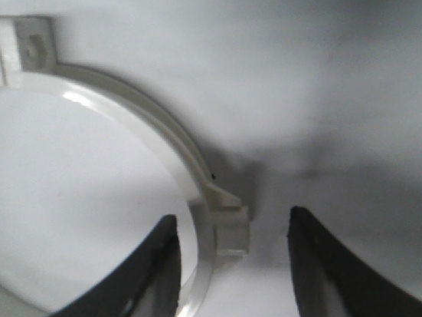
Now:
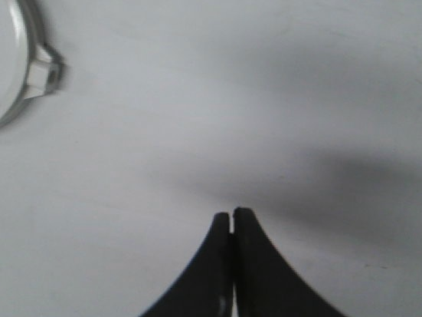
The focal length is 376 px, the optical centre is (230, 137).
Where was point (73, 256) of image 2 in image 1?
out of view
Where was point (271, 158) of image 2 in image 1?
out of view
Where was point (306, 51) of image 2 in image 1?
out of view
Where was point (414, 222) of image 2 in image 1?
out of view
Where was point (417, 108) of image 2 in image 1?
out of view
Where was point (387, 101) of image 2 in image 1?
out of view
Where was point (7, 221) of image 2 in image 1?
out of view
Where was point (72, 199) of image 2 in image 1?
out of view
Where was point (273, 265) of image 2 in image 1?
on the gripper
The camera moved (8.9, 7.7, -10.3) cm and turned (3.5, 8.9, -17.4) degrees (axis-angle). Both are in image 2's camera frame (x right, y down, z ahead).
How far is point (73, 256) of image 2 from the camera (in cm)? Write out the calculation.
In image 1: out of view, so can't triangulate
Depth ≈ 27.1 cm
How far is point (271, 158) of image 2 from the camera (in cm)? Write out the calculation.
In image 1: out of view, so can't triangulate
Depth ≈ 25.4 cm
